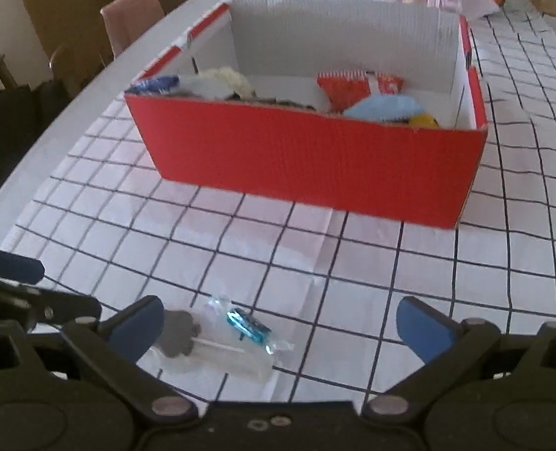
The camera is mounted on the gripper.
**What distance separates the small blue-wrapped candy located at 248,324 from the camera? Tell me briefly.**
The depth is 24.6 centimetres.

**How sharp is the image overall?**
The image is somewhat soft and grainy, with fine details slightly blurred.

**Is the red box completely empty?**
No

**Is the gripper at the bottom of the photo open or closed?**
Open

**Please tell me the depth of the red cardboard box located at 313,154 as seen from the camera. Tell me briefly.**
Roughly 25.5 centimetres.

